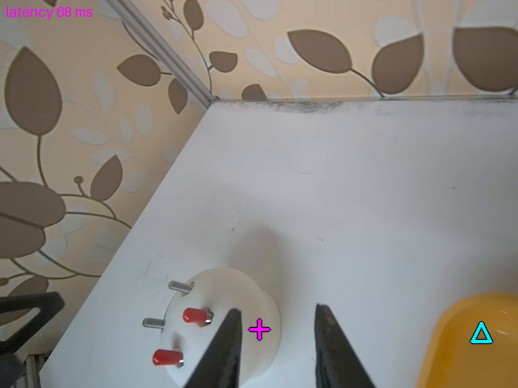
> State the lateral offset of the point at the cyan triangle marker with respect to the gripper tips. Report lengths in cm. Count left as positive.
-17.9
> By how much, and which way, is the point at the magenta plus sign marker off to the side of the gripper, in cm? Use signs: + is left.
1.7
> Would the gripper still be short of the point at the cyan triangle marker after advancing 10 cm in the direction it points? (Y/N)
N
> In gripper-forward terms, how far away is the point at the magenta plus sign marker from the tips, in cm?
10.0
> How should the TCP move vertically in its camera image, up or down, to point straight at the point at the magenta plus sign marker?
down
